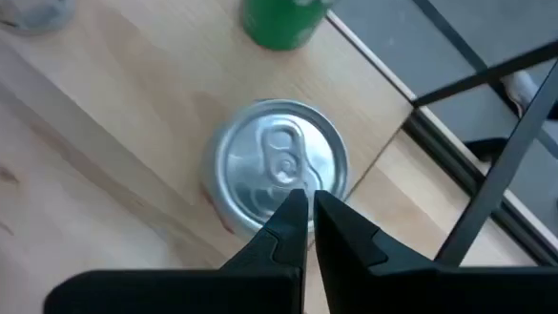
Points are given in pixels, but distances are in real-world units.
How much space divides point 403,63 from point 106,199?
133.8cm

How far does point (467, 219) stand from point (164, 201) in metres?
0.226

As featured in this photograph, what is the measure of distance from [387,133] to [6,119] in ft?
1.029

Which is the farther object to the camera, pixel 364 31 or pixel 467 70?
pixel 467 70

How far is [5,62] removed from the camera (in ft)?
0.825

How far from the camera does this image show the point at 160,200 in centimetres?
26.7

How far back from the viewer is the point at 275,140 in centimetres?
14.4

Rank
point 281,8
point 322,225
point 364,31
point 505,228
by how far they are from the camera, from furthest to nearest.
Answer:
point 364,31
point 505,228
point 281,8
point 322,225

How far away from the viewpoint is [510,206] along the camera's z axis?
33.4cm

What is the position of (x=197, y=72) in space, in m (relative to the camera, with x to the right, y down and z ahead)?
(-0.062, -0.066, 0.240)

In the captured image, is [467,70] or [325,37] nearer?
[325,37]

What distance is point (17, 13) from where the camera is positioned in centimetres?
19.0

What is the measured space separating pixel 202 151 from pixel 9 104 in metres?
0.162

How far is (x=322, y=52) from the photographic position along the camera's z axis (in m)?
0.266

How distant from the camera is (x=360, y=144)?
0.266 m

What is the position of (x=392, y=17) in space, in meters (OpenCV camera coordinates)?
(0.500, -0.613, 1.332)

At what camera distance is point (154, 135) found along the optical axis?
228 millimetres

